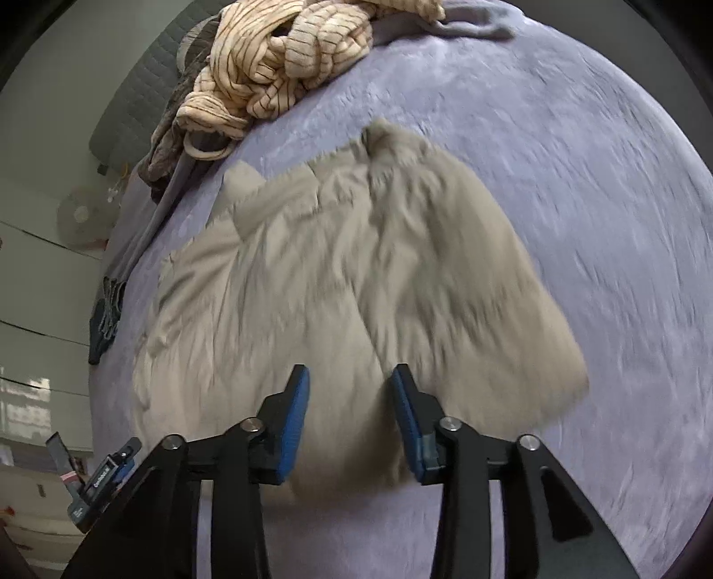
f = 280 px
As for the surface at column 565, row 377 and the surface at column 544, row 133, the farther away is the surface at column 544, row 133.
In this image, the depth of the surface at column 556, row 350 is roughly 10.7 cm.
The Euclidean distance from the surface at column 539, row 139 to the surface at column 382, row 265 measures 18.7 cm.
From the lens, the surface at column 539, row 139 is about 17.0 cm away.
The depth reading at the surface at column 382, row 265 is 16.1 cm.
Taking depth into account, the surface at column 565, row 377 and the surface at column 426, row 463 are 9.0 cm apart.
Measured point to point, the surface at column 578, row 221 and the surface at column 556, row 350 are 11.4 cm apart.
